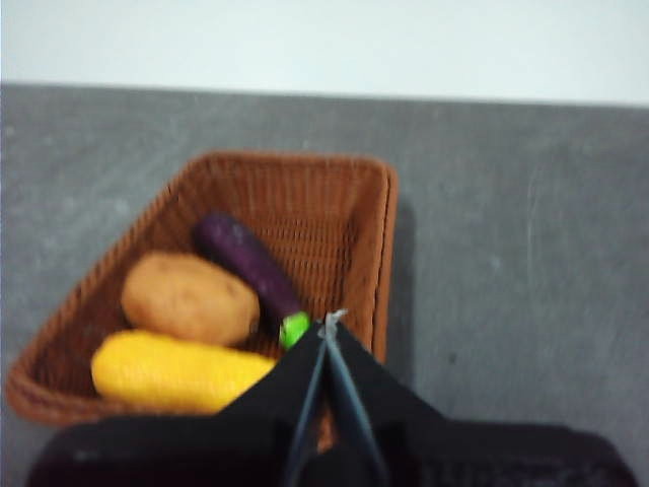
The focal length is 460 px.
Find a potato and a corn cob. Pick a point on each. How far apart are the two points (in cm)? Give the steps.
Potato: at (189, 297), depth ~ 27.5 cm
Corn cob: at (171, 370), depth ~ 25.0 cm
Difference in the image plane ~ 3.7 cm
Depth difference = 27.5 - 25.0 = 2.5 cm
Total distance = sqrt(difference in the image plane**2 + depth difference**2) = sqrt(3.7**2 + 2.5**2) = 4.5 cm
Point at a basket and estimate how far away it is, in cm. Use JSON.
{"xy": [345, 202], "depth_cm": 43.4}
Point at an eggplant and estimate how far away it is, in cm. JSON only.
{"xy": [249, 267], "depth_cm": 32.1}
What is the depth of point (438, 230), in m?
0.438
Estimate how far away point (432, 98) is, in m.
0.704
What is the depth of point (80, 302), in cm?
27.8
